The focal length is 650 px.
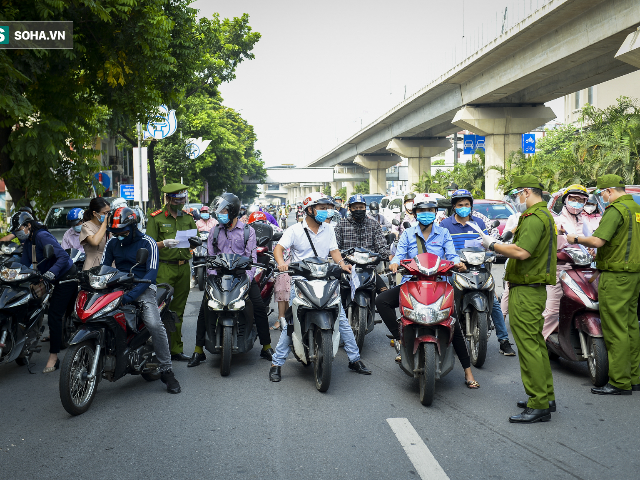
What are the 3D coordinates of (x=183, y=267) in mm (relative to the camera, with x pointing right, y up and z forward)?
(-1587, -325, 7600)

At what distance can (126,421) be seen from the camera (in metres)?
5.35

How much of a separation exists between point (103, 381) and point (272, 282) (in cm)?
266

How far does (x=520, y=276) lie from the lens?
5.26m

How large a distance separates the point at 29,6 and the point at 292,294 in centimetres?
687

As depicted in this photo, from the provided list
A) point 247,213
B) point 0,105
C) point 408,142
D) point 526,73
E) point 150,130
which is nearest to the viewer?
point 0,105

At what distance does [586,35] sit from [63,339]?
725 inches

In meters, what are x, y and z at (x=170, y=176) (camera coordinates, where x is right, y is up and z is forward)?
(-9.06, 3.87, 39.65)

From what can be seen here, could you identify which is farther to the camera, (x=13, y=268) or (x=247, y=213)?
(x=247, y=213)

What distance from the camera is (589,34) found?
20.1m

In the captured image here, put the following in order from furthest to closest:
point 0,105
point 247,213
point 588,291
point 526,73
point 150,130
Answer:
point 526,73, point 150,130, point 247,213, point 0,105, point 588,291

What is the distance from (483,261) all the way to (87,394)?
4179mm

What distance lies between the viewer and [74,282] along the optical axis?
730 cm

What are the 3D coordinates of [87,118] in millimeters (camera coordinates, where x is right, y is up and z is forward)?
(-4728, 2484, 13313)

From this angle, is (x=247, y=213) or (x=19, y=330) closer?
(x=19, y=330)

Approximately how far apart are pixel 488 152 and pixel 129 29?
26365 millimetres

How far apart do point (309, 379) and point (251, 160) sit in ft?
242

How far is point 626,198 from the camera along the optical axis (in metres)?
5.78

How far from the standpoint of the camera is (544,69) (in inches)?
935

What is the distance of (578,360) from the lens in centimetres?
622

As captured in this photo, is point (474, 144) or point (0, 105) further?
point (474, 144)

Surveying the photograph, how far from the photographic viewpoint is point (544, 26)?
71.5 feet

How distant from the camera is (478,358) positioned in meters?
6.84
